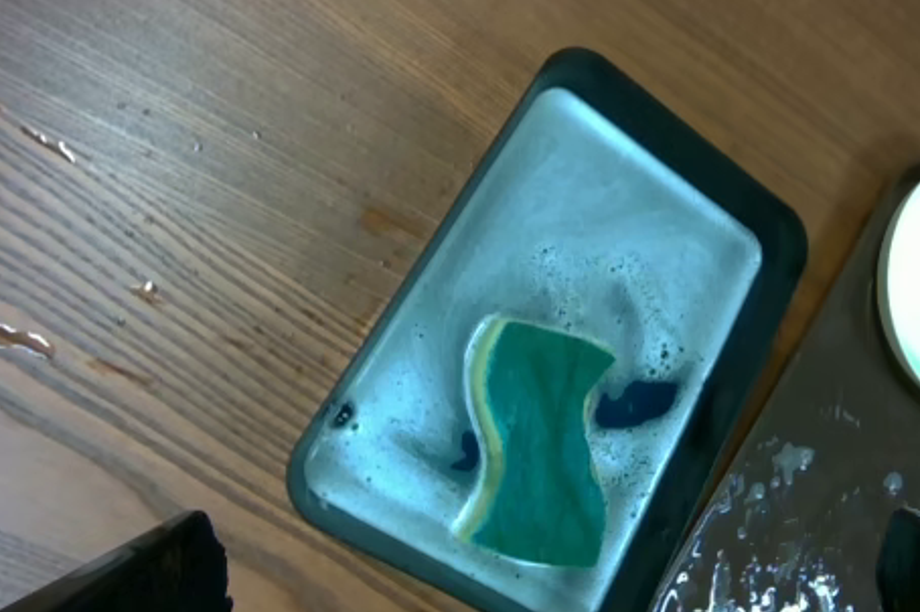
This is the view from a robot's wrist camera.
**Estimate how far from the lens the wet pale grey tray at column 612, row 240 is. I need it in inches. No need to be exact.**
That's 15 inches.

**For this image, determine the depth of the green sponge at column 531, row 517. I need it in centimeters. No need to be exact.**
33 centimeters, roughly.

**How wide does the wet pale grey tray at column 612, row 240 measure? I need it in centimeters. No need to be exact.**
It measures about 20 centimeters.

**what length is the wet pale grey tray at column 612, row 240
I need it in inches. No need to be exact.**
Roughly 12 inches.

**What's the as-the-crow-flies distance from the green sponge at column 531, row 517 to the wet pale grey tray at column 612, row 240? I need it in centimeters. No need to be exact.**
Around 16 centimeters, point to point.

